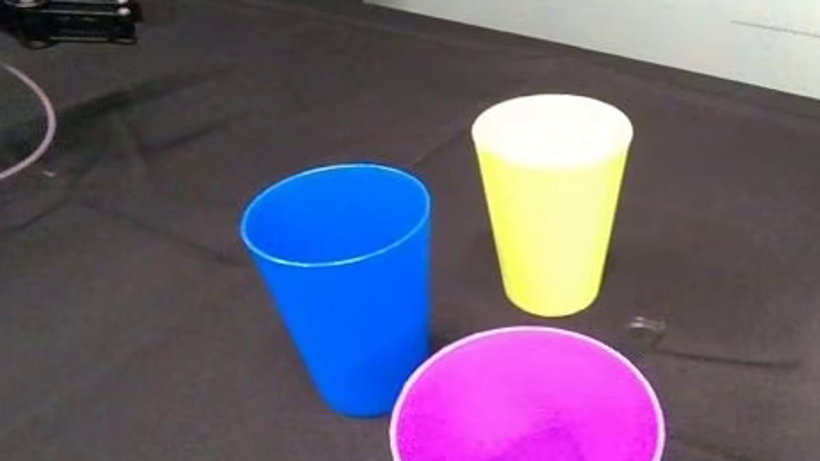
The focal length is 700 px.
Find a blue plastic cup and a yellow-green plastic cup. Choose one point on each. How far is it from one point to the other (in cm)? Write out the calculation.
Blue plastic cup: pixel (339, 285), depth ≈ 21.9 cm
Yellow-green plastic cup: pixel (549, 203), depth ≈ 26.8 cm
Difference across the image ≈ 7.5 cm
Depth difference = 26.8 − 21.9 = 4.9 cm
Total distance = √(difference across the image² + depth difference²) = √(7.5² + 4.9²) = 9.0 cm
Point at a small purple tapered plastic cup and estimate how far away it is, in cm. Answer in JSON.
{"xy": [528, 454], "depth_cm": 21.3}
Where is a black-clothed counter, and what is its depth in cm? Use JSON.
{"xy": [147, 429], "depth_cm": 27.1}
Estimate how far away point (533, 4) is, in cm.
89.7
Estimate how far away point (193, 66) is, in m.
0.572
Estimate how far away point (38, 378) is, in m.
0.295
